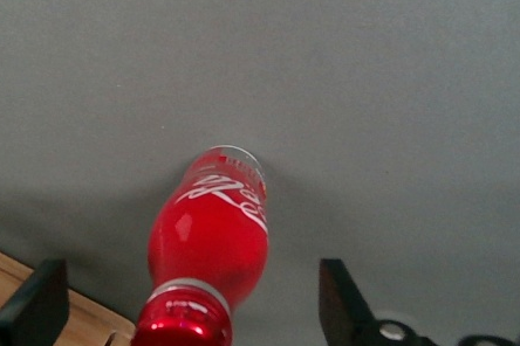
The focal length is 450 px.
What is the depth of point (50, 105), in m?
0.310
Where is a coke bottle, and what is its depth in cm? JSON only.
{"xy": [209, 234], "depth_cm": 17.3}
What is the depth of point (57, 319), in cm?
13.4
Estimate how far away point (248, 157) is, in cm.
29.3
